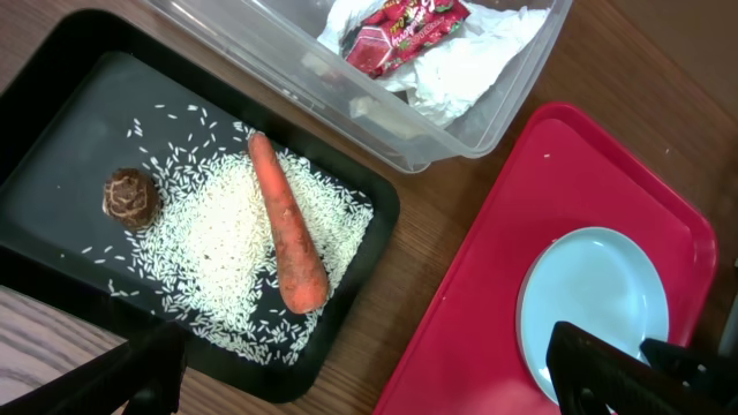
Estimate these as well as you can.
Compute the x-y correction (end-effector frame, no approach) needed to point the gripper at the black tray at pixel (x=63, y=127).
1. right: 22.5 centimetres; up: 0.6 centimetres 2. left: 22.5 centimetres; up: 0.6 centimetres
2
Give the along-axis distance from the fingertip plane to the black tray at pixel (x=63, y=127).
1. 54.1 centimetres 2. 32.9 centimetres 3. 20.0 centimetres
3
